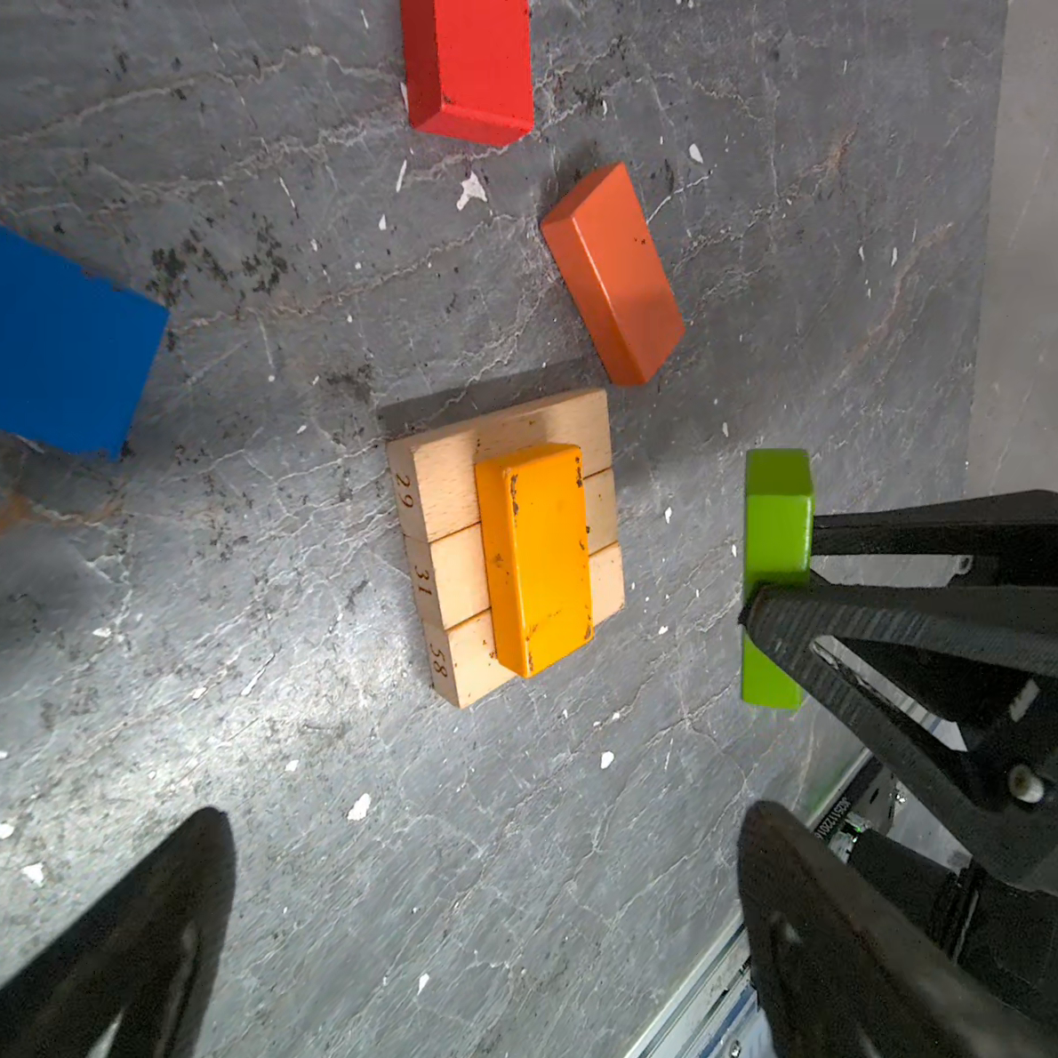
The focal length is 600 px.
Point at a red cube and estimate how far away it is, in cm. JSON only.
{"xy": [469, 64], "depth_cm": 14.6}
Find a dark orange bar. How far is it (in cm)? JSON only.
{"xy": [612, 273], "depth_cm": 18.8}
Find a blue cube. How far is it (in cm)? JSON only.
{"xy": [43, 335], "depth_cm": 10.3}
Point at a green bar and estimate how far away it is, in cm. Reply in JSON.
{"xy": [776, 504], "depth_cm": 14.1}
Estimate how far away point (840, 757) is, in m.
0.412
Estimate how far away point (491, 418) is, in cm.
17.6
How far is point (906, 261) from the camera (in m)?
0.368
